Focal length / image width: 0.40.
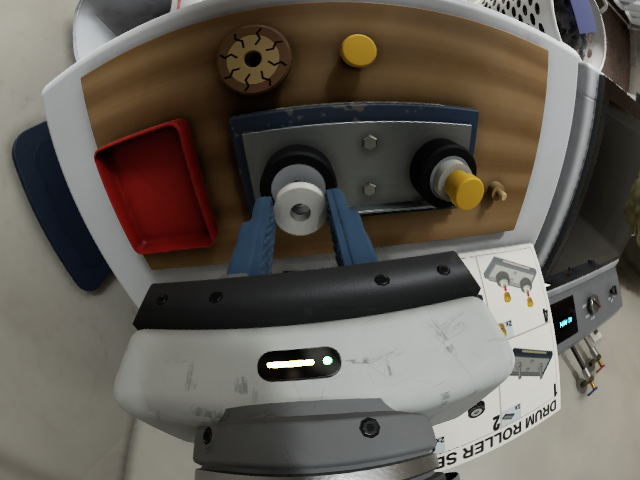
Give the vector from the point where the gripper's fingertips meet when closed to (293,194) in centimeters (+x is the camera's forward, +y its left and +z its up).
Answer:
(-1.4, 0.3, 0.5)

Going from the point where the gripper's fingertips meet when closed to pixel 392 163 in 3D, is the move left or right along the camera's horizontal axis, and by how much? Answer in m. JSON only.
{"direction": "right", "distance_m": 0.078}

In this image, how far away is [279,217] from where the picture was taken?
15.7cm

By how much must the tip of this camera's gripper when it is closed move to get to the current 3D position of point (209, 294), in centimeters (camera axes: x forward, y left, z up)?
(-8.9, 2.2, -3.9)

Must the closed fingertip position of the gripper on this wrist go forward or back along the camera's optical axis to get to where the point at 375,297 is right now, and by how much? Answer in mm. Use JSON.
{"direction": "back", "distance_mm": 94}

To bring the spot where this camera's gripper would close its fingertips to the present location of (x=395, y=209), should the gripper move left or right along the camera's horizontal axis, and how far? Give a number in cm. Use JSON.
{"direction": "right", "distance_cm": 8.4}

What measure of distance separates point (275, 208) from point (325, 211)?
3.1cm

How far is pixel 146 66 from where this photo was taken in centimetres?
15.2

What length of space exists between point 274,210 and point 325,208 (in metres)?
0.03

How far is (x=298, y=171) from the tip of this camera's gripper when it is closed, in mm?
30

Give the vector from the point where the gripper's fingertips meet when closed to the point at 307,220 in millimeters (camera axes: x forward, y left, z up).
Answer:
(-2, -5, -10)

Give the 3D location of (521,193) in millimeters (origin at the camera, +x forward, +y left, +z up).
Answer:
(262, -272, 63)

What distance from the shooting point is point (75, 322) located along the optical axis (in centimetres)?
42.7

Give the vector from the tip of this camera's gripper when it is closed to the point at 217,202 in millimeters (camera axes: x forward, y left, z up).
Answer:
(81, 92, 16)

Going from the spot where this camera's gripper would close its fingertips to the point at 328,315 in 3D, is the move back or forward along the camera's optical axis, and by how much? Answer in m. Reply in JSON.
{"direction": "back", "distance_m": 0.098}

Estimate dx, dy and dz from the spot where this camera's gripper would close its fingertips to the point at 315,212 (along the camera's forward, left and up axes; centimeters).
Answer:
(-0.5, -1.0, -0.5)

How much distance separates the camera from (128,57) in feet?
0.46

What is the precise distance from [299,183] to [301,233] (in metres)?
0.03

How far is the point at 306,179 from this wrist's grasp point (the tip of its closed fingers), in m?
0.03

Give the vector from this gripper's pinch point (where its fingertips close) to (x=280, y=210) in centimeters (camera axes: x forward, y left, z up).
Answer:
(-0.8, 1.2, -0.4)
